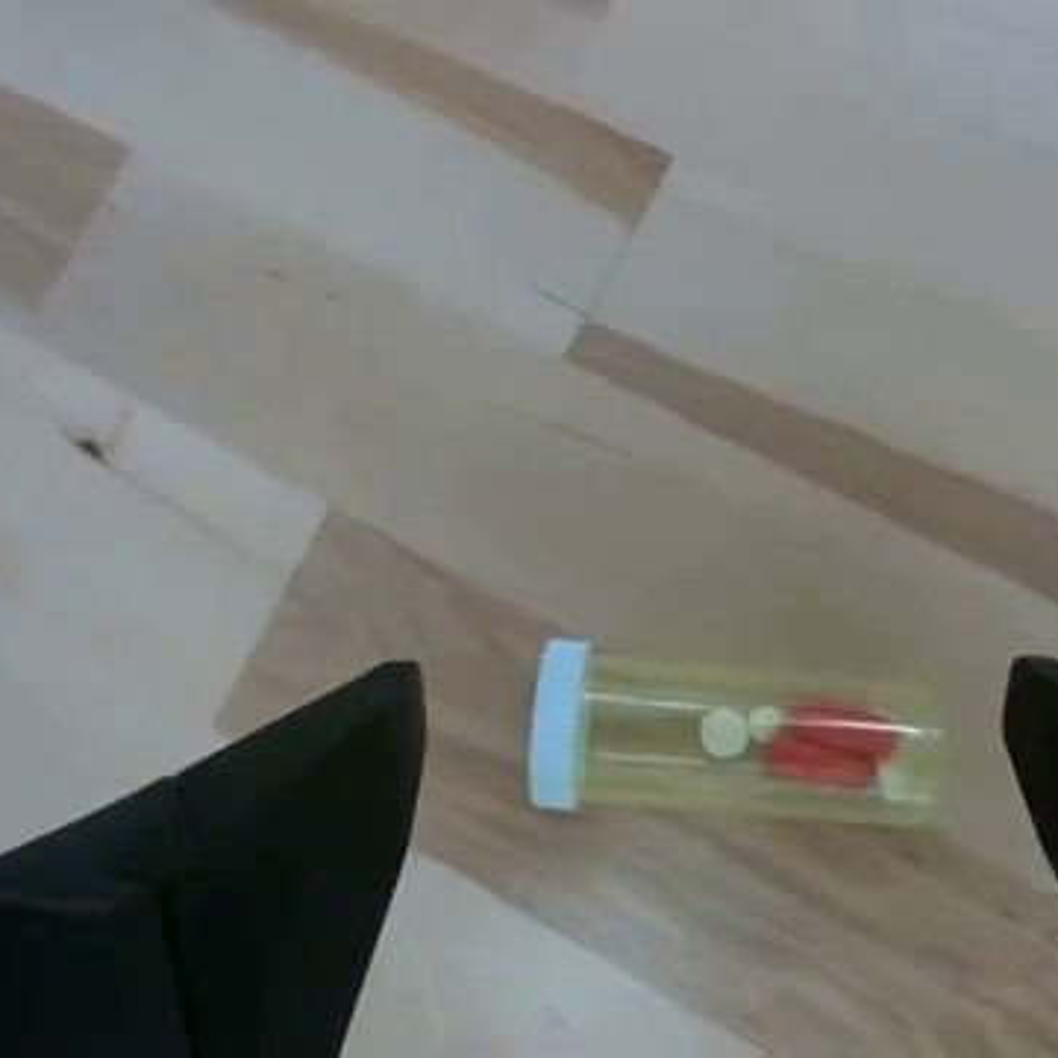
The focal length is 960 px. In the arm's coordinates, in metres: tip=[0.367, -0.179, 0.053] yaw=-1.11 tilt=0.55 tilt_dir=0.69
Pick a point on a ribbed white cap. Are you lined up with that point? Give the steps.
Ribbed white cap: pixel (556, 747)
Spot straight below the gripper: (745, 708)
Gap right in the image ≈ -0.030 m
Gap up in the image ≈ -0.005 m
Image right, in the arm's axes = (cos(yaw), sin(yaw)) = (cos(-1.11), sin(-1.11)) = (0.445, -0.896)
Image up, in the arm's axes = (-sin(yaw), cos(yaw)) = (0.896, 0.445)
Move = gap right * image right + gap up * image up = -0.030 * (0.445, -0.896) + (-0.005) * (0.896, 0.445) = (-0.018, 0.025) m
Target = tip + move = (0.367, -0.179) + (-0.018, 0.025) = (0.349, -0.154) m
Distance to move = sqrt((-0.018)^2 + 0.025^2) = 0.031 m
Lined up (within 0.02 m)? 0.031 >= 0.02, so no
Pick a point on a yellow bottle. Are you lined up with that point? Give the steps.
Yellow bottle: pixel (662, 733)
Spot straight below the gripper: (745, 708)
Gap right in the image ≈ -0.014 m
Gap up in the image ≈ -0.004 m
Image right, in the arm's axes = (cos(yaw), sin(yaw)) = (cos(-1.11), sin(-1.11)) = (0.445, -0.896)
Image up, in the arm's axes = (-sin(yaw), cos(yaw)) = (0.896, 0.445)
Move = gap right * image right + gap up * image up = -0.014 * (0.445, -0.896) + (-0.004) * (0.896, 0.445) = (-0.010, 0.011) m
Target = tip + move = (0.367, -0.179) + (-0.010, 0.011) = (0.357, -0.168) m
Distance to move = sqrt((-0.010)^2 + 0.011^2) = 0.015 m
Lined up (within 0.02 m)? 0.015 < 0.02, so yes
